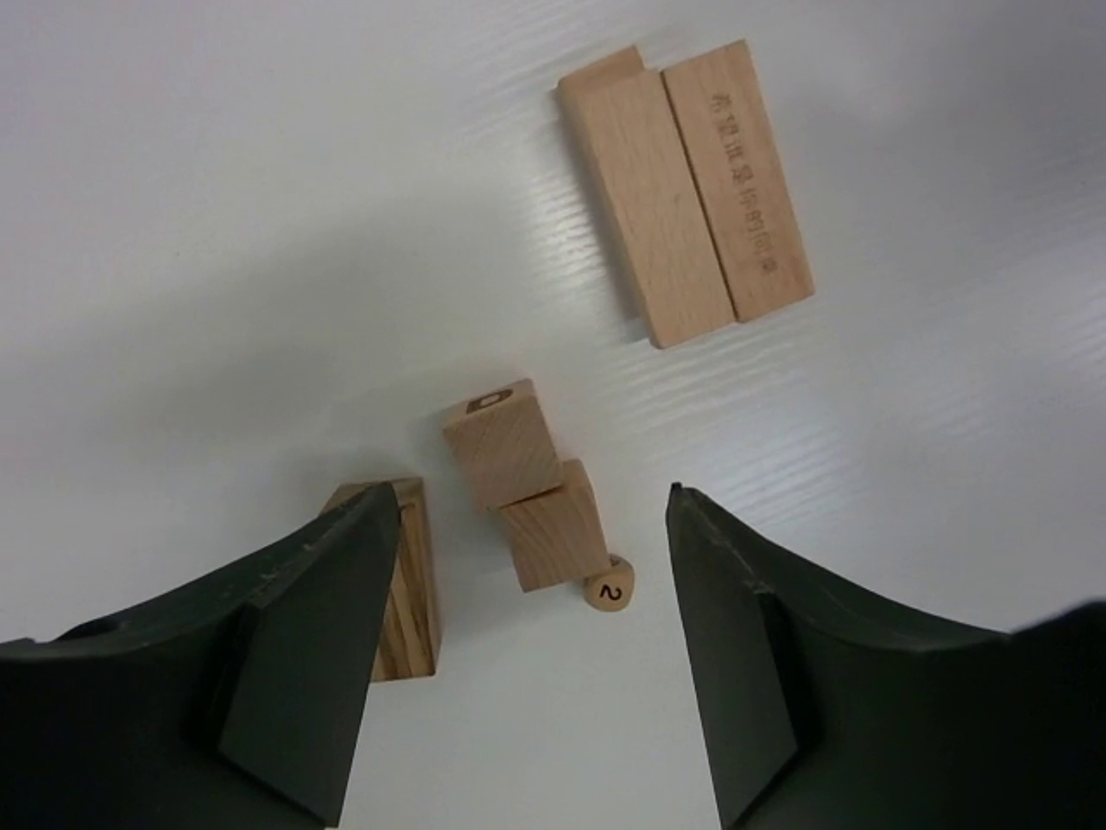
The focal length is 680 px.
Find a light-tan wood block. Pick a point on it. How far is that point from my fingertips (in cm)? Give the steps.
Where the fingertips would meet: pixel (528, 500), depth ≈ 14.9 cm
Light-tan wood block: pixel (555, 528), depth ≈ 21.1 cm
Forward = object depth − fingertip depth = 21.1 − 14.9 = 6.2 cm
Right of the fingertips ≈ 0.5 cm
Down from the fingertips ≈ 1.6 cm
Total distance = √(forward² + right² + down²) = √(6.2² + 0.5² + 1.6²) = 6.4 cm
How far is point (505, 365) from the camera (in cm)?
22.7
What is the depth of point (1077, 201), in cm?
22.9
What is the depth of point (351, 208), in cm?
21.3
